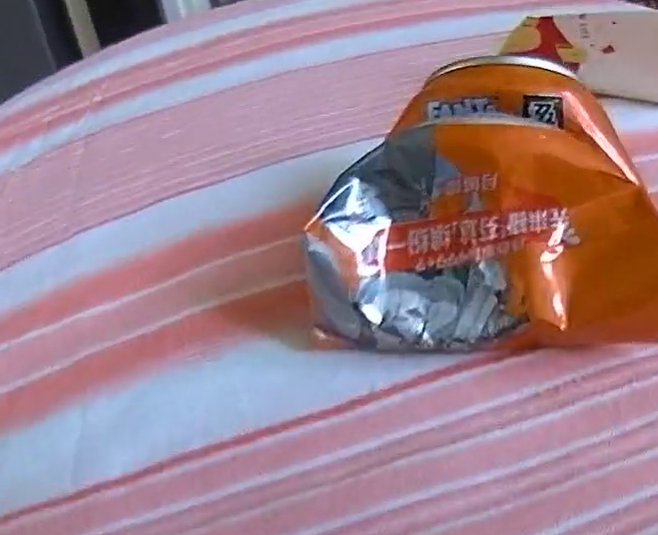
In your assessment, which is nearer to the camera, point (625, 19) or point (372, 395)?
point (372, 395)

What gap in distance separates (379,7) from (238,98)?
0.108m

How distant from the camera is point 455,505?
0.321 feet

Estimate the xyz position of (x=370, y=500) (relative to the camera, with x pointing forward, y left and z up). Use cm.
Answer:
(10.2, -0.7, -4.1)

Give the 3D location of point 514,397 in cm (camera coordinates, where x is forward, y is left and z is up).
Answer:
(11.2, -3.6, -2.5)

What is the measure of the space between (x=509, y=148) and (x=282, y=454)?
0.246 feet

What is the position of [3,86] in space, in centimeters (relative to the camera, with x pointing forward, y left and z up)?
(70.4, 44.3, 25.4)

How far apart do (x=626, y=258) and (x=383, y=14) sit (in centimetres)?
21.9

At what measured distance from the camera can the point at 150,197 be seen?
0.638 feet

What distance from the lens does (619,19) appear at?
17.4 cm

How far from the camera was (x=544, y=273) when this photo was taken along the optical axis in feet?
0.373

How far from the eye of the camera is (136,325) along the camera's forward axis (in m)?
0.149

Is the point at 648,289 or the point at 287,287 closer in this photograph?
the point at 648,289

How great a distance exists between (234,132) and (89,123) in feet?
0.286

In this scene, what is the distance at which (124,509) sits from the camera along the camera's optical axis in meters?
0.111

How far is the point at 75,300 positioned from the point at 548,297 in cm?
12.6

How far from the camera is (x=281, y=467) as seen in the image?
111 millimetres

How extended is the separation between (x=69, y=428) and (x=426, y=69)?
7.06 inches

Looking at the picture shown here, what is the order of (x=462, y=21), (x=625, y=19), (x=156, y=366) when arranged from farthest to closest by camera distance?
(x=462, y=21)
(x=625, y=19)
(x=156, y=366)

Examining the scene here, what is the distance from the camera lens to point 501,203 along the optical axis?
117 millimetres

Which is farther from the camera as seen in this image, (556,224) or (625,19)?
(625,19)

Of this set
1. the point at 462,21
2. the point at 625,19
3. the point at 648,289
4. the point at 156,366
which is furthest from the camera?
the point at 462,21

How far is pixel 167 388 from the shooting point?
132 mm
